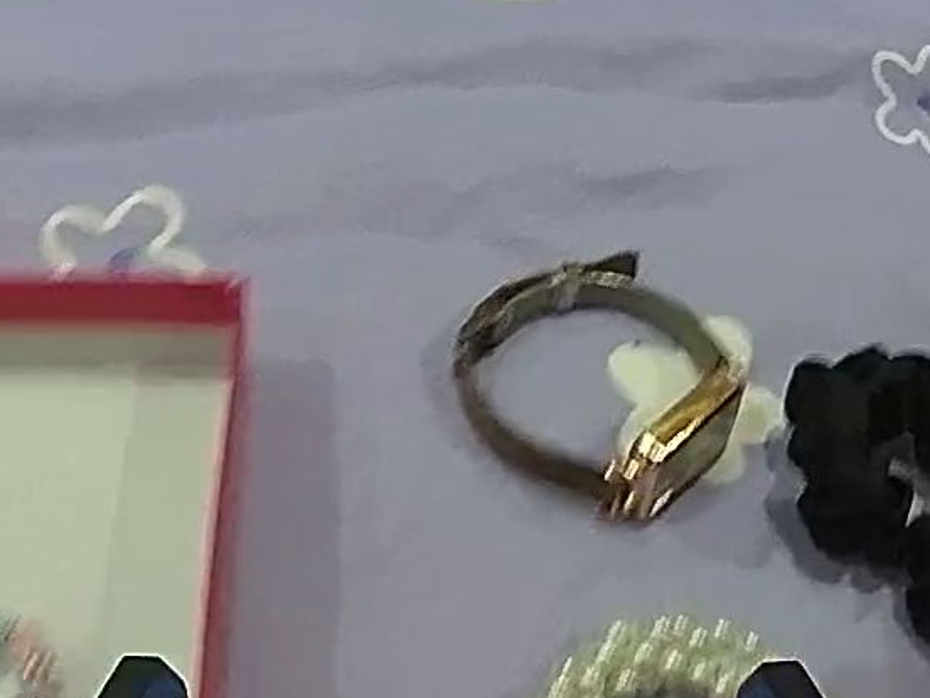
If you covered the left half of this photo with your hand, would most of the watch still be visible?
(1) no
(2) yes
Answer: 2
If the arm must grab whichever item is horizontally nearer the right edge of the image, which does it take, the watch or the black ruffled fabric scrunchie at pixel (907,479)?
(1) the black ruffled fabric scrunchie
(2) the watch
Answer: 1
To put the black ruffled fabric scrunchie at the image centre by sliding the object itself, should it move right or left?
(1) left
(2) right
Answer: 1
